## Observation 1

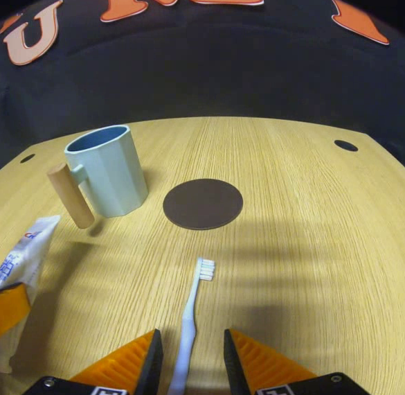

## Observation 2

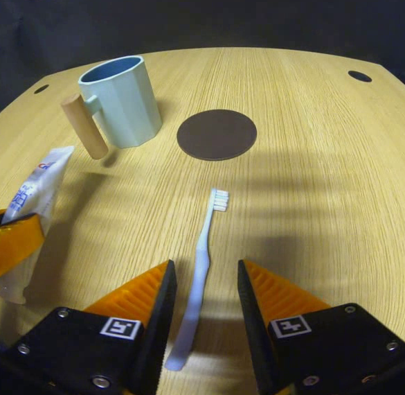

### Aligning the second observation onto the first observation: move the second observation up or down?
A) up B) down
B) down

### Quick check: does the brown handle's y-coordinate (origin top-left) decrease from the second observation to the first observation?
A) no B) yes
A) no

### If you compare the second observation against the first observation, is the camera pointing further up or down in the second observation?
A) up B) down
B) down

